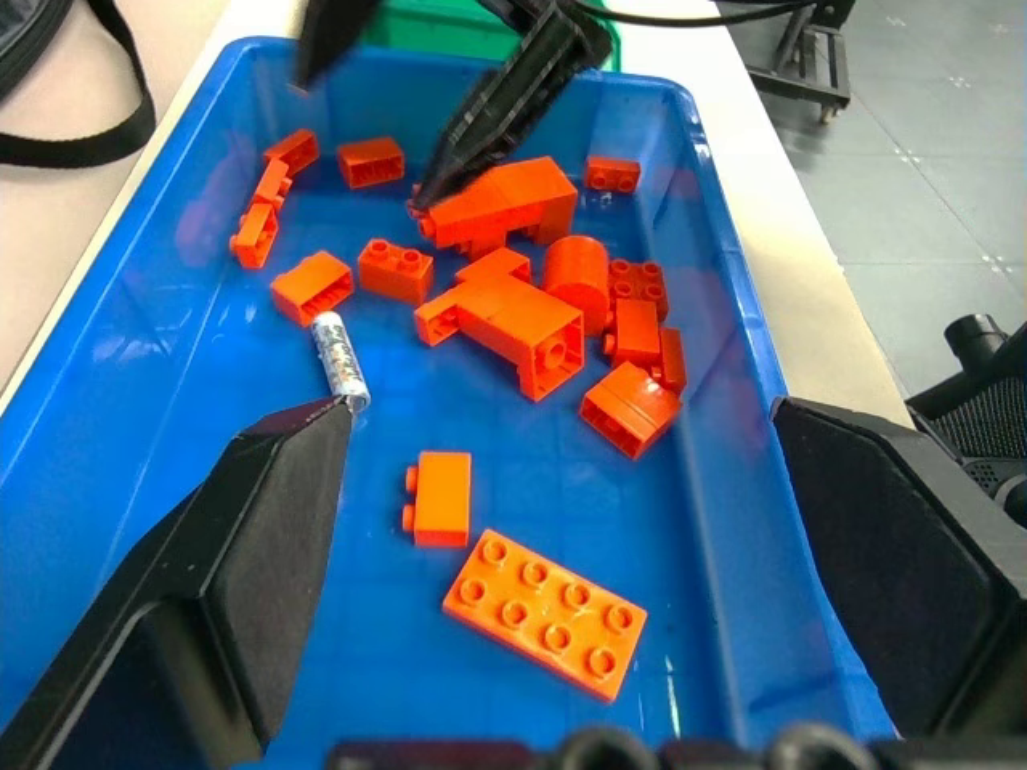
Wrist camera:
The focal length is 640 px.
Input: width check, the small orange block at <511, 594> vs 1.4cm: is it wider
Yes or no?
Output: Yes
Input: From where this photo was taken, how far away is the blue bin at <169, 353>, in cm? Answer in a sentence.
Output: From where the picture was taken, the blue bin at <169, 353> is about 23.5cm away.
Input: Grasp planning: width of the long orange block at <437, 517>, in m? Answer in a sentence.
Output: The estimated width of the long orange block at <437, 517> is 0.018m.
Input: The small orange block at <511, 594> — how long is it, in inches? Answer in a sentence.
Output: Lengthwise, the small orange block at <511, 594> comes in at around 2.3in.
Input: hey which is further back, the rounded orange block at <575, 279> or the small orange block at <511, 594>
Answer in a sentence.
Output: Depth comparison of the rounded orange block at <575, 279> and the small orange block at <511, 594>: the farther is the rounded orange block.
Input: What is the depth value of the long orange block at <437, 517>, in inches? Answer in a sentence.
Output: In camera coordinates, the long orange block at <437, 517> has a depth of 8.2in.
